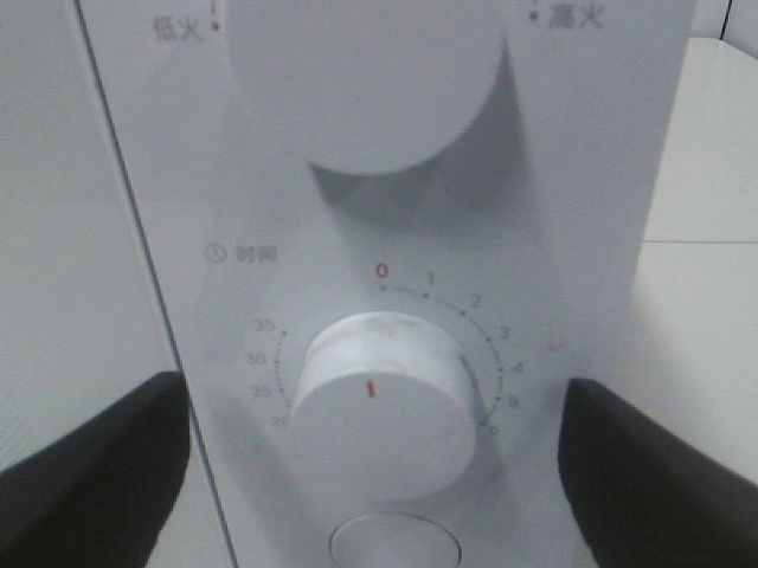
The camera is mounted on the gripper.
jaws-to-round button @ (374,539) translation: left: 0.001m, down: 0.053m, forward: 0.020m
